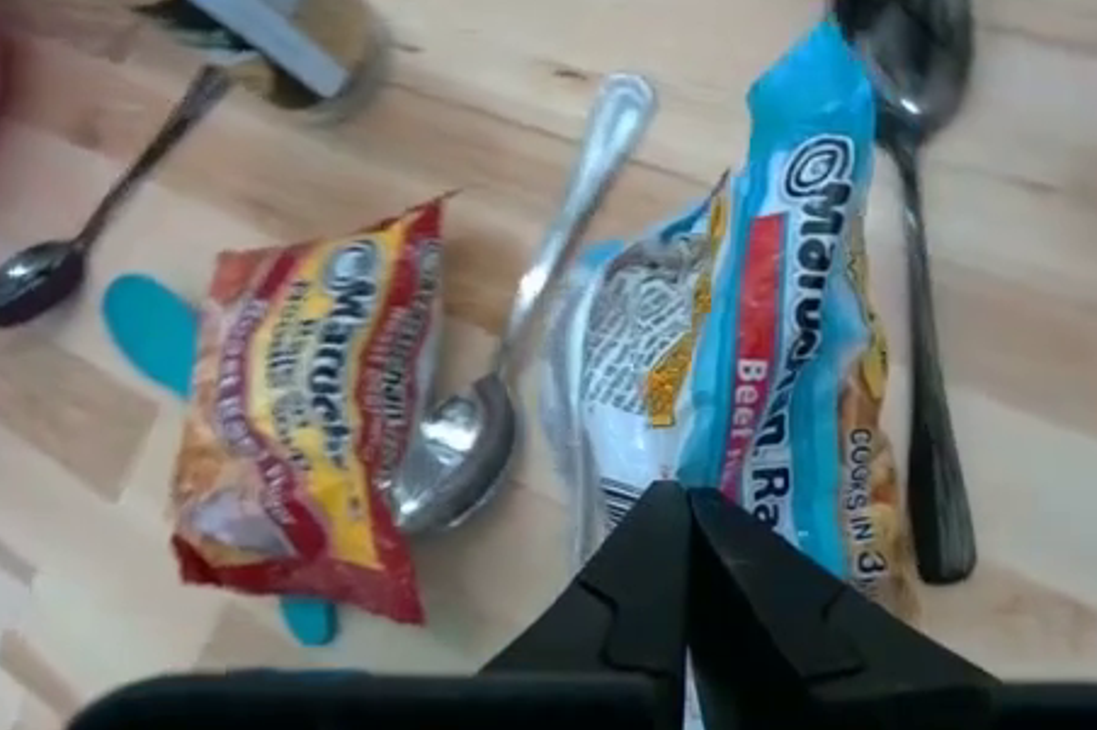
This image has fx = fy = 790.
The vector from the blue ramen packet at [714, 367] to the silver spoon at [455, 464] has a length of 17 centimeters.
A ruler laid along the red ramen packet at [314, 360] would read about 12 centimeters.
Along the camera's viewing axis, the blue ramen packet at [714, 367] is 11 centimeters out.
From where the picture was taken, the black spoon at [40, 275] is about 35 centimeters away.
